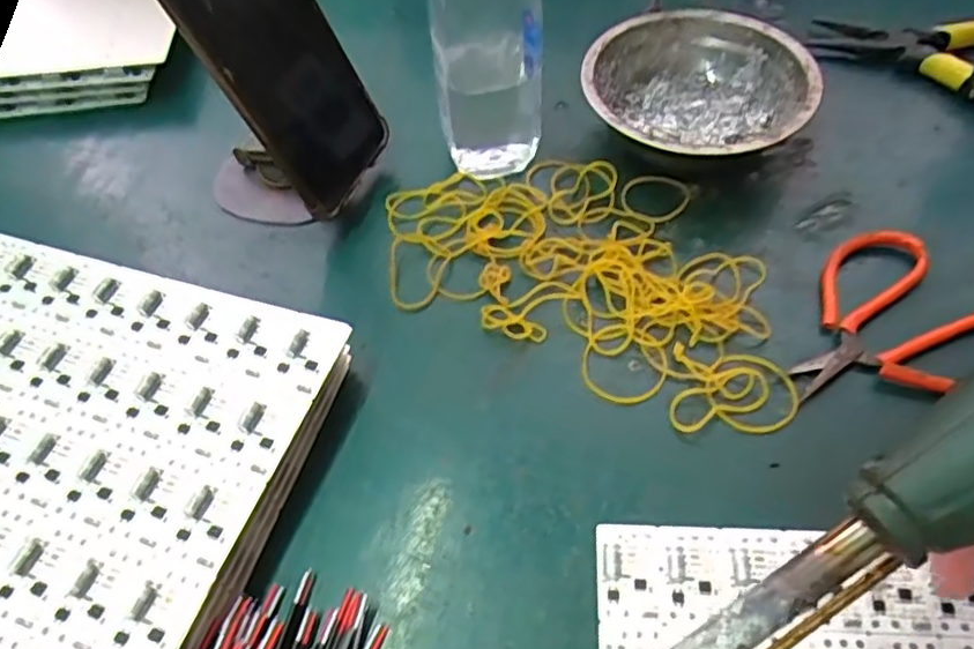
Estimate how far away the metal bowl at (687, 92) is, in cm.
40.4
